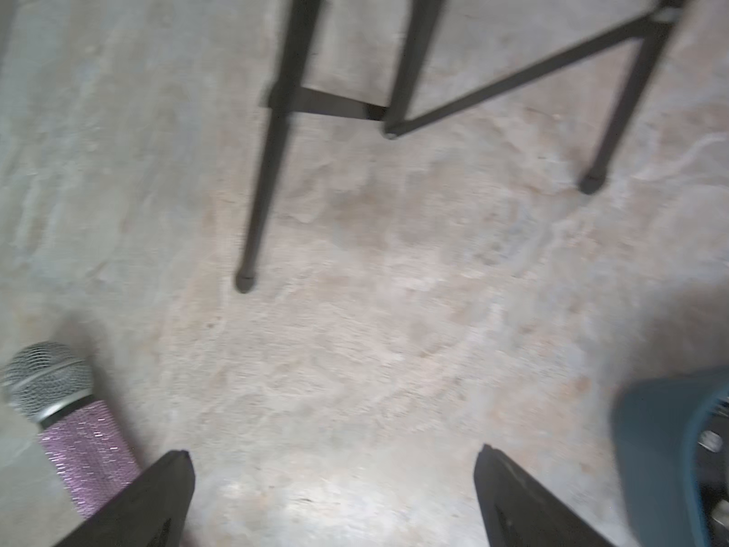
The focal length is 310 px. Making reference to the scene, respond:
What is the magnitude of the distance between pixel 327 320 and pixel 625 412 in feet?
0.785

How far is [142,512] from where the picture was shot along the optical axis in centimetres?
6.4

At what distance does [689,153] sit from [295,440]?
1.324 ft

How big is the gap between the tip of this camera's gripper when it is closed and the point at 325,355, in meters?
0.160

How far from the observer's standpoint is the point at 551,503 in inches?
2.73

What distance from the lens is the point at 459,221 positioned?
0.273m

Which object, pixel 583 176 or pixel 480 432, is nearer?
pixel 480 432

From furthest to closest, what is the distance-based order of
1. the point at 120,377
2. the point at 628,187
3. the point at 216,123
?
the point at 628,187 → the point at 216,123 → the point at 120,377

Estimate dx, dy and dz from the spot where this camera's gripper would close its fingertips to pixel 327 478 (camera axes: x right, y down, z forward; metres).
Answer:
(-0.022, 0.101, 0.147)

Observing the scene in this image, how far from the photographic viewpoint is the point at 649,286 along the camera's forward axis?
0.920 ft

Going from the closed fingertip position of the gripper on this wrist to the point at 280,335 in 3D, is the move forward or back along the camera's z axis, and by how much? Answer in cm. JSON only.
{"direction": "forward", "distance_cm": 15.7}

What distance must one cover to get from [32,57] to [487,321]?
18.12 inches

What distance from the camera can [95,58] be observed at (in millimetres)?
262

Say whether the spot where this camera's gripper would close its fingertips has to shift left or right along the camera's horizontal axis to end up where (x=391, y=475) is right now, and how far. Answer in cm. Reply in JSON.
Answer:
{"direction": "right", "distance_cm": 3.0}

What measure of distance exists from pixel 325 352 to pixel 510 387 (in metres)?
0.154

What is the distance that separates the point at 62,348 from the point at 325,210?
22.4cm

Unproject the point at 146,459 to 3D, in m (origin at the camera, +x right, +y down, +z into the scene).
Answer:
(-0.179, 0.142, 0.228)

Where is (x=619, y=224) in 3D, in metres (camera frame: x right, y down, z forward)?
(0.215, -0.039, 0.284)

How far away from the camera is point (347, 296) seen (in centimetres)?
25.8

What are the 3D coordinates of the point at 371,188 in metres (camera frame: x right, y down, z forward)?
(0.004, -0.068, 0.269)

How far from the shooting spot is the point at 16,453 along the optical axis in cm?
21.7

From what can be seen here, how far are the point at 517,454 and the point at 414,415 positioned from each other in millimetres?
87

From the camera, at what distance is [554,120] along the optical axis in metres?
0.289

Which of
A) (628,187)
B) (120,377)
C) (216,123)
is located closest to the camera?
(120,377)

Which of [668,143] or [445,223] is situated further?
[668,143]

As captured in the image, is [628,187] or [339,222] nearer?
[339,222]

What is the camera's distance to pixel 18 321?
0.755 ft
